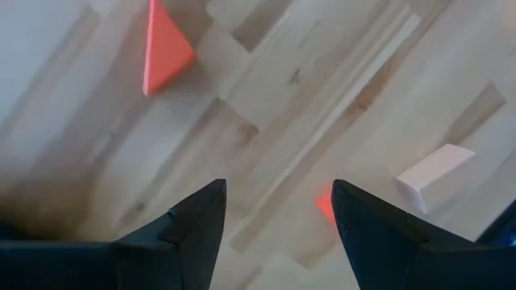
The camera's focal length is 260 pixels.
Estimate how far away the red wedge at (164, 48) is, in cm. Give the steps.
Actual size ≈ 2.7 cm
Opposite edges: (146, 47), (193, 50)
Size in the image = sqrt((193 - 146)^2 + (50 - 47)^2) = 47 px
Depth = focal length * actual size / size in the image = 260 * 2.7 / 47 = 14.9 cm
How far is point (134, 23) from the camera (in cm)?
16.9
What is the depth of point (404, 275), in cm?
6.3
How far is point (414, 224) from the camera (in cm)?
6.9
